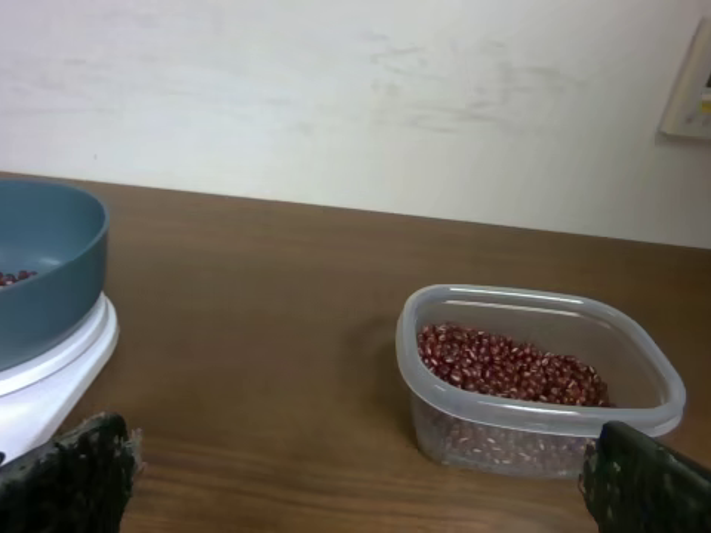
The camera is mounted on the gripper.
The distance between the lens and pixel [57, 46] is 21.9 inches.
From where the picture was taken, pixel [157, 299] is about 16.5 inches away.
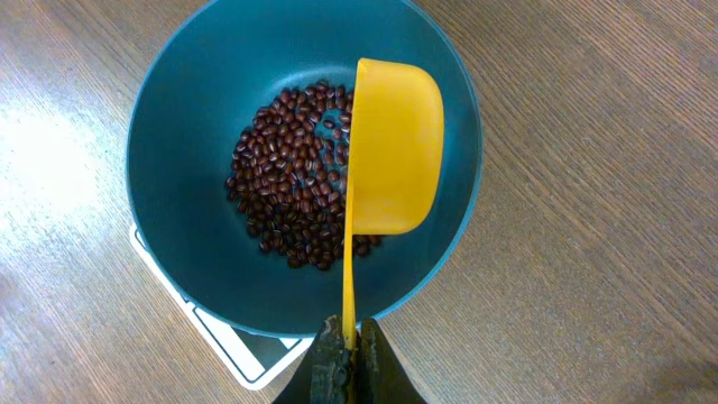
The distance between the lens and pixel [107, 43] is 12.0 inches.
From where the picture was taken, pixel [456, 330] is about 9.7 inches away.
